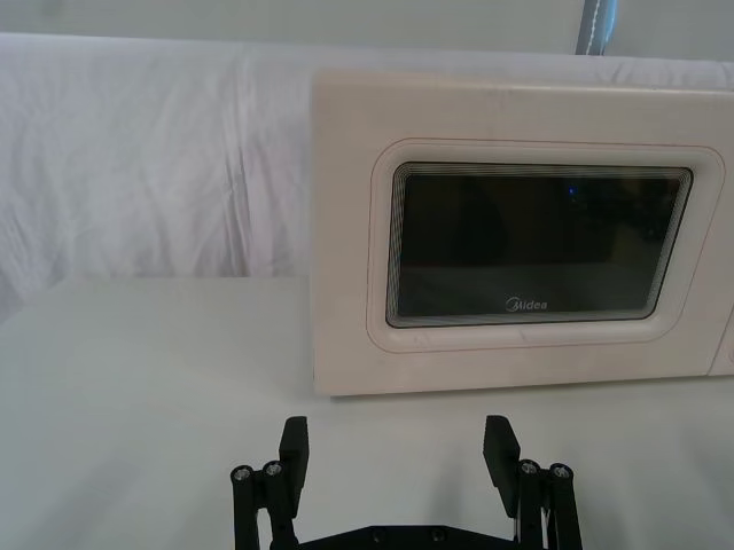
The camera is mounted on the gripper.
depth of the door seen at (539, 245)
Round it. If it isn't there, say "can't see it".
approximately 0.34 m
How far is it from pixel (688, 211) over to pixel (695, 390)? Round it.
approximately 0.17 m
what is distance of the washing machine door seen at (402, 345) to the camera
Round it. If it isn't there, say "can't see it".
can't see it
